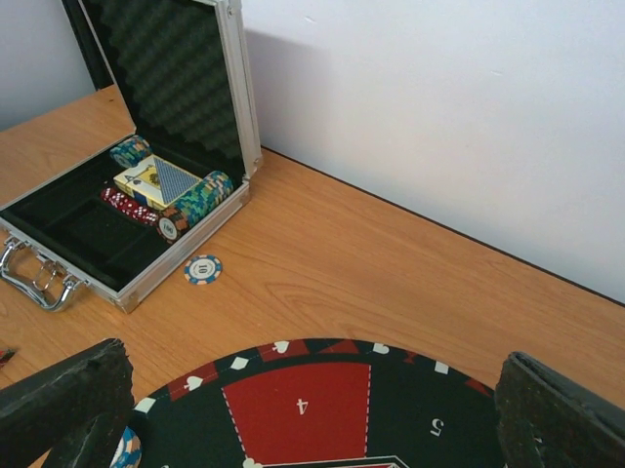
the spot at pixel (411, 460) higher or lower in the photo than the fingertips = lower
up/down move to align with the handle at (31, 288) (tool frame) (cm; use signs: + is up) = -15.7
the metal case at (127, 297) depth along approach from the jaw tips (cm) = 22.4
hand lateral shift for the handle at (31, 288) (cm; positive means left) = 29.1
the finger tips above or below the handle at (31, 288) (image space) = below
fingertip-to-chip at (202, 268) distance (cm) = 34.8
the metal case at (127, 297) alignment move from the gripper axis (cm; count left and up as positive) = [18.3, -15.4]
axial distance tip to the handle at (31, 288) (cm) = 24.2
